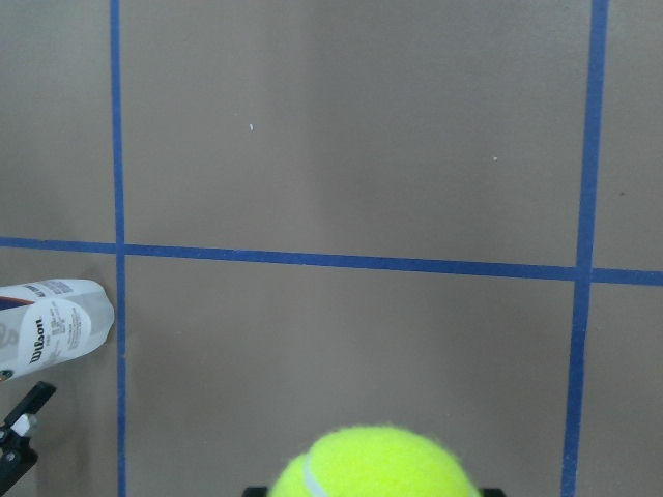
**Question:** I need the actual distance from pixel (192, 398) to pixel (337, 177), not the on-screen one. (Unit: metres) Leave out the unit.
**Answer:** 0.242

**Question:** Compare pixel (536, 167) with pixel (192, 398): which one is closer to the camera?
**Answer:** pixel (536, 167)

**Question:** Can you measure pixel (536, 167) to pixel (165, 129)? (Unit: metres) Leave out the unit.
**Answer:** 0.313

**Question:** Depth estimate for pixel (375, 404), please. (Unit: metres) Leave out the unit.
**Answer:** 0.388

